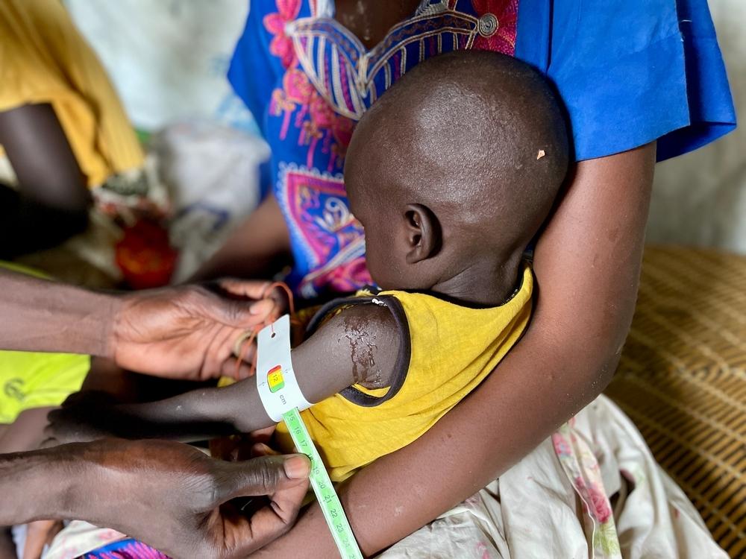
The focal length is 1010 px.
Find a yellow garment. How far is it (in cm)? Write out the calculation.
Position in the image: (425, 383)
Edges: (322, 457), (533, 285)
Size in pixels = √((533 - 322)² + (457 - 285)²) = 272 px
Physical size ≈ 18.5 cm
Depth = focal length × physical size / size in pixels = 1010 × 18.5 / 272 = 68.7 cm
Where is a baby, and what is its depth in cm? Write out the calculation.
Position in the image: (424, 264)
Edges: (200, 439), (547, 85)
Size in pixels = √((547 - 200)² + (439 - 85)²) = 496 px
Physical size ≈ 33.0 cm
Depth = focal length × physical size / size in pixels = 1010 × 33.0 / 496 = 67.2 cm
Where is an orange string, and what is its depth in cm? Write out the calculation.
Position in the image: (262, 325)
Edges: (236, 377), (287, 286)
Size in pixels = √((287 - 236)² + (377 - 286)²) = 104 px
Physical size ≈ 8.2 cm
Depth = focal length × physical size / size in pixels = 1010 × 8.2 / 104 = 79.6 cm
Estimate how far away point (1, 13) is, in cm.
100.3
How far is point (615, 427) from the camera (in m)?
0.848
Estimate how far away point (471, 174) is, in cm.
65.1
